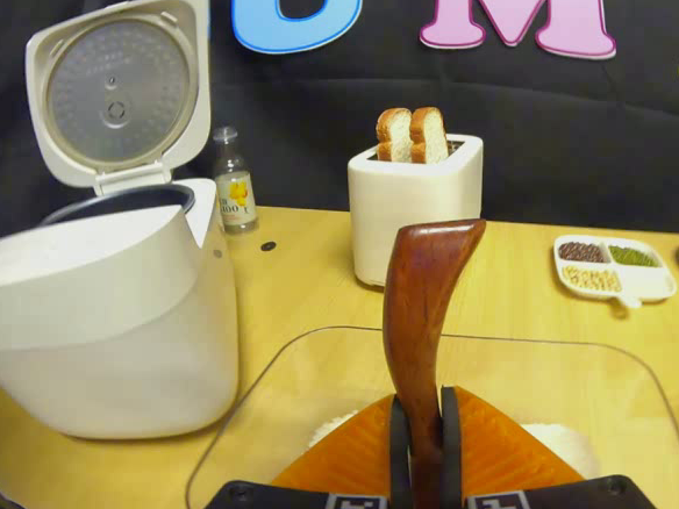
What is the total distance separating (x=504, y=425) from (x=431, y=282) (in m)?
0.061

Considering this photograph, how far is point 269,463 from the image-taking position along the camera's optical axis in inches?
9.02

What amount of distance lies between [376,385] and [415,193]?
8.01 inches

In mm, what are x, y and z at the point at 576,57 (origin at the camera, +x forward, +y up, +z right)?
(457, 386, 385)

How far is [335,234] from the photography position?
58.7 centimetres

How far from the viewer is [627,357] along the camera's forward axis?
9.90 inches

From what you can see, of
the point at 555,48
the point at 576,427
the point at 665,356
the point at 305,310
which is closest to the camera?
the point at 576,427

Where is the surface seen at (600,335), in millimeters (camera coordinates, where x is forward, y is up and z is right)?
(289, -96, 246)

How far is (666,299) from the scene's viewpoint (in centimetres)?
30.2

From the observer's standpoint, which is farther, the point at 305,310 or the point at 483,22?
the point at 483,22

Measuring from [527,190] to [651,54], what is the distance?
1.308ft

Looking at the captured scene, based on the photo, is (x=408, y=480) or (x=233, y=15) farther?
(x=233, y=15)

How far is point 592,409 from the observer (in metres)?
0.215

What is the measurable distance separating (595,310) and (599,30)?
547 millimetres

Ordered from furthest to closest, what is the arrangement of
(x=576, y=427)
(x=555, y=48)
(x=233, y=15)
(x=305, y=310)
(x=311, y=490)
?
(x=233, y=15) > (x=555, y=48) > (x=305, y=310) > (x=576, y=427) > (x=311, y=490)

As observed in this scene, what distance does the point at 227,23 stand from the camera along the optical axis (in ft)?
2.051

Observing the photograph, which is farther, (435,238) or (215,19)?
(215,19)

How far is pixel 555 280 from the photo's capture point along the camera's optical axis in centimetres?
39.0

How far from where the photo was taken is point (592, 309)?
1.069 feet

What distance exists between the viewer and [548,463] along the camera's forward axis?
0.074m

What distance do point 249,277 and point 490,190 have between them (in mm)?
454

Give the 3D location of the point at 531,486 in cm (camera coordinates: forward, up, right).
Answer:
(6.6, -6.7, 4.2)

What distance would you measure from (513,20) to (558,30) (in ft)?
0.274
